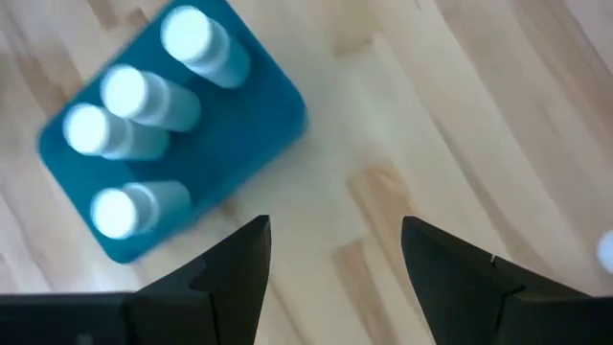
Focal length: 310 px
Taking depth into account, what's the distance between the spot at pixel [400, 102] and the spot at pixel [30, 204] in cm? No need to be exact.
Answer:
34
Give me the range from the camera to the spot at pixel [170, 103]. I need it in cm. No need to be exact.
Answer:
21
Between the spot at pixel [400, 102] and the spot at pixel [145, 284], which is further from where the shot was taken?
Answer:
spot at pixel [145, 284]
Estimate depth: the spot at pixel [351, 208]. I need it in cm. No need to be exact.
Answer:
23
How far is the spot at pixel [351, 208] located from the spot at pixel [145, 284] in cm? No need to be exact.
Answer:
19
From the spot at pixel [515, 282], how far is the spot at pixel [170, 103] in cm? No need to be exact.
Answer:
22
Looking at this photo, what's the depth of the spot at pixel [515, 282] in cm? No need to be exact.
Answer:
6
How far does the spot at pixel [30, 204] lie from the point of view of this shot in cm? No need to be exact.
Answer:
28
